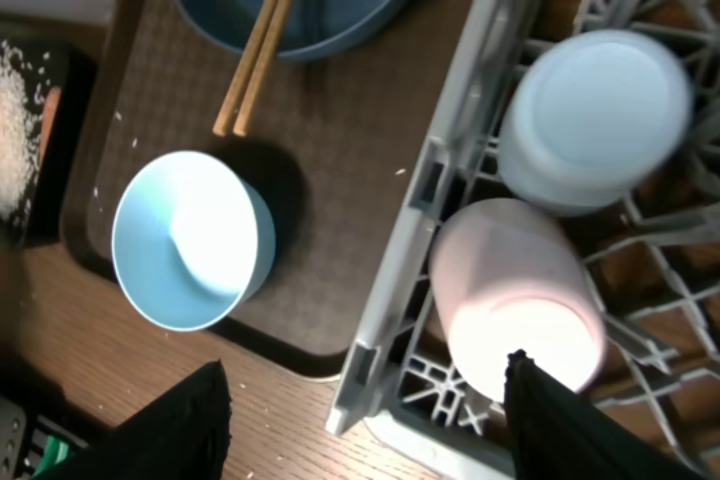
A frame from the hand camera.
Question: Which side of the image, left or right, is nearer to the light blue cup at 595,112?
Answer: Right

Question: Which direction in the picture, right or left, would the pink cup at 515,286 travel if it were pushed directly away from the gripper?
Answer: Right

